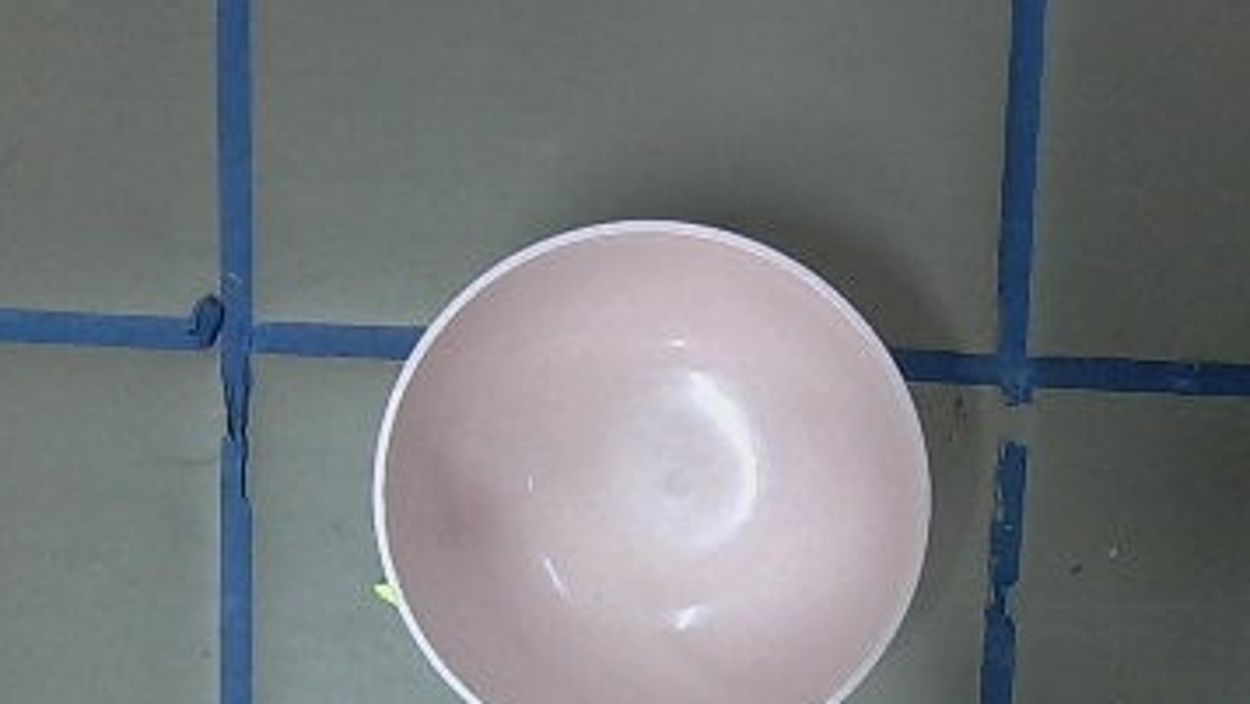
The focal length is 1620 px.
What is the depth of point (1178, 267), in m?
0.493
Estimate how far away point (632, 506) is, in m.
0.497
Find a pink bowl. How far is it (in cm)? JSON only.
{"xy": [649, 464], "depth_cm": 49.5}
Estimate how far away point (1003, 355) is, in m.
0.497
